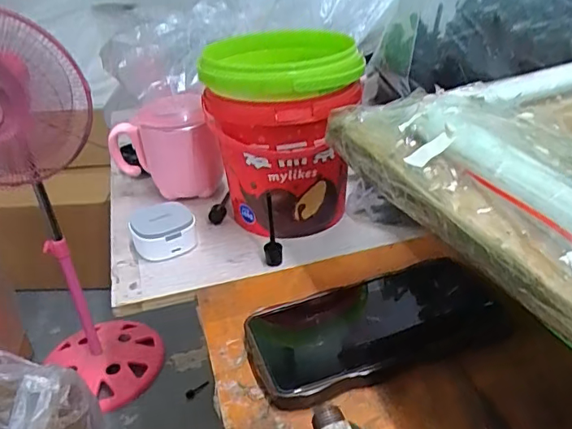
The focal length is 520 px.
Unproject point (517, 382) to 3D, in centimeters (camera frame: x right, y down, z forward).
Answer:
(13.6, 9.8, 30.5)

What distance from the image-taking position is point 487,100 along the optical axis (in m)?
0.295

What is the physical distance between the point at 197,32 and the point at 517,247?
22.04 inches

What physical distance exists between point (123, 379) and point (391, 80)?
1064 mm

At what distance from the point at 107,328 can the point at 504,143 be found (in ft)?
4.374

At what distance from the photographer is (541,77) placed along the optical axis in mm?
321

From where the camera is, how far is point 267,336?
1.667ft

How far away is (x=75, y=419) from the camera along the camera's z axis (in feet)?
2.050

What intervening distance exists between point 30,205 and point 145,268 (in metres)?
1.023

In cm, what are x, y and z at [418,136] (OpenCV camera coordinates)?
(7.0, -4.1, 27.4)

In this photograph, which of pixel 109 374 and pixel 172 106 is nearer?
pixel 172 106

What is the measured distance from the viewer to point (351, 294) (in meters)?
0.506

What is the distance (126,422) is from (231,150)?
3.089ft

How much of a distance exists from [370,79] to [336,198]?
0.131 m

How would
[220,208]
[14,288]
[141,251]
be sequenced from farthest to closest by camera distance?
1. [14,288]
2. [220,208]
3. [141,251]

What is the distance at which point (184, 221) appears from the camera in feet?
1.454

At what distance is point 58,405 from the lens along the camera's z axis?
634mm

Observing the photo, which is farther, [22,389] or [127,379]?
[127,379]

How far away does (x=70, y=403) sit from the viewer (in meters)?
0.645

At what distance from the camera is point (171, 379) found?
4.158 ft

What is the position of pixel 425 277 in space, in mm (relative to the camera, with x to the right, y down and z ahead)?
(141, 63, 527)

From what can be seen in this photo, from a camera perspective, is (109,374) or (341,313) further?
(109,374)

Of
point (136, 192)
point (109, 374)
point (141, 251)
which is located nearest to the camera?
point (141, 251)
